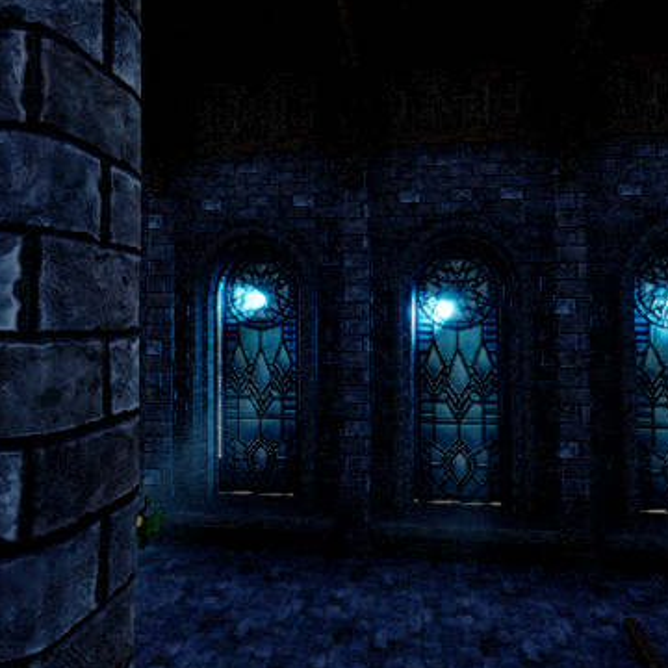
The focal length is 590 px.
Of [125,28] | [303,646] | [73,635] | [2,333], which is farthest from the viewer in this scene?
[303,646]

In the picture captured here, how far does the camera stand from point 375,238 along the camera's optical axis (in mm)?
8618

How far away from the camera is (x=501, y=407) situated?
347 inches

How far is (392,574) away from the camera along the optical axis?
8.13 meters

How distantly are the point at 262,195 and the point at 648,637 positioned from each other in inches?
285

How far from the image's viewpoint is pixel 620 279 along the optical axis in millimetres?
7968

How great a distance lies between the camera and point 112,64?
1328mm

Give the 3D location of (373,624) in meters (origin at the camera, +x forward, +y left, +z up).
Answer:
(6.81, -0.43, -3.16)

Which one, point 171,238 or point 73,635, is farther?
point 171,238

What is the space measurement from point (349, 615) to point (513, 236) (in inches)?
209

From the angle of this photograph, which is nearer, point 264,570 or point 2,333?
point 2,333

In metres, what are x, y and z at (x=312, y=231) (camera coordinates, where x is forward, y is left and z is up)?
(8.75, 0.32, 1.56)

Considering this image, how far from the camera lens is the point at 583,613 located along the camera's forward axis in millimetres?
7100

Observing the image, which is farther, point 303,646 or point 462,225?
point 462,225

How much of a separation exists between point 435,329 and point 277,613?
4.34 metres

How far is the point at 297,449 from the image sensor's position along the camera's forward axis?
30.3 feet

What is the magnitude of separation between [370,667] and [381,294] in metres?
4.63

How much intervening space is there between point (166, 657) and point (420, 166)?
6.80 m

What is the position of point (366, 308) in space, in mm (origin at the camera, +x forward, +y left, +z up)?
(8591, -462, 393)

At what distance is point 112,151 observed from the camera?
1335 mm

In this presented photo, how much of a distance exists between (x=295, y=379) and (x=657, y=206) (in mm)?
5682

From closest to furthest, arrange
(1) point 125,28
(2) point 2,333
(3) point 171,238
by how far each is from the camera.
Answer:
1. (2) point 2,333
2. (1) point 125,28
3. (3) point 171,238

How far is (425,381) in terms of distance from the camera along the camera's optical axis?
29.4ft
